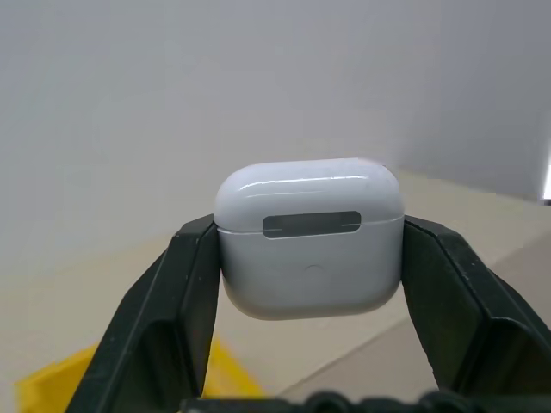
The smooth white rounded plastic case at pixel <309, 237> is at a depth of 0.09 metres.
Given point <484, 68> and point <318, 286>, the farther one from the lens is point <484, 68>.
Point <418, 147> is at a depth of 0.90 metres.
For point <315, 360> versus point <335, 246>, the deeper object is point <315, 360>.
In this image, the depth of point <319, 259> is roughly 0.09 metres.
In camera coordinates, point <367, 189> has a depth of 0.08 metres.
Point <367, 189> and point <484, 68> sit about 0.96 metres from each other.
